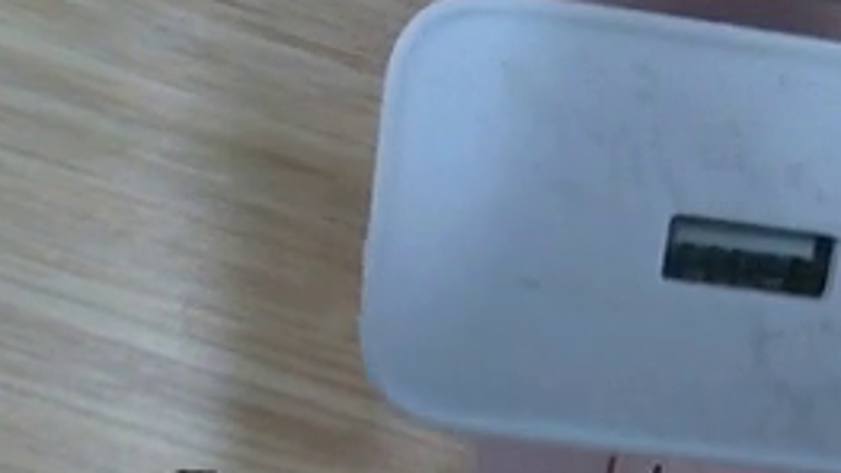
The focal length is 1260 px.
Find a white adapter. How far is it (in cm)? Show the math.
Position in the image: (666, 238)
Edge pixels: (722, 462), (773, 34)
Apparent size = sqrt((773 - 722)**2 + (462 - 34)**2) = 431 px
Physical size ~ 3.1 cm
Distance = focal length * physical size / apparent size = 1260 * 3.1 / 431 = 9.1 cm
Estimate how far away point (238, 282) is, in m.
0.17
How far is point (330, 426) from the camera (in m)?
0.18
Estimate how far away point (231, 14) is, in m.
0.16
